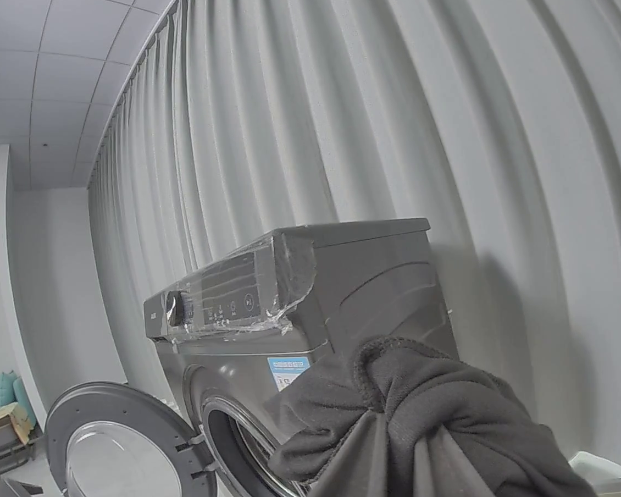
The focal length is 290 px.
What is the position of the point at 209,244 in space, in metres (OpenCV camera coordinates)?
(-0.497, -0.019, 1.417)

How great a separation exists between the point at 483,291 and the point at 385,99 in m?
0.609

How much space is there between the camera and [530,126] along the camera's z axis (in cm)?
53.9

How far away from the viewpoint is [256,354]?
1.120ft

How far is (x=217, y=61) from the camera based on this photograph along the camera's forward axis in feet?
4.389

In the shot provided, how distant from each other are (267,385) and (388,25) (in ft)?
3.303

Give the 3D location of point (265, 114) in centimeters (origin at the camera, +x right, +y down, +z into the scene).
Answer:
(-20.7, -55.3, 115.7)

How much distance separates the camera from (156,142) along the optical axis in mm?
1826

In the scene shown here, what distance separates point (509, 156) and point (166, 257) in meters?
1.934

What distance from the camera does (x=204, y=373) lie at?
0.507 metres

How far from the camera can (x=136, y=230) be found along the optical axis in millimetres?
2272

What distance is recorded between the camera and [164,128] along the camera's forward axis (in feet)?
5.649

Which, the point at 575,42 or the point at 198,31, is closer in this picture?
the point at 575,42

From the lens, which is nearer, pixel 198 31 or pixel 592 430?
pixel 592 430

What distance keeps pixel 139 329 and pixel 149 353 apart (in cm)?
26.5

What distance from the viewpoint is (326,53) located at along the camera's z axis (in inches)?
34.96

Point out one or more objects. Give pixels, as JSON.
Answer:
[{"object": "ceiling", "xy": [31, 4]}, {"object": "dark garment", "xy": [481, 455]}]

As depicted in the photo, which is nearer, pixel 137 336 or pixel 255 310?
pixel 255 310
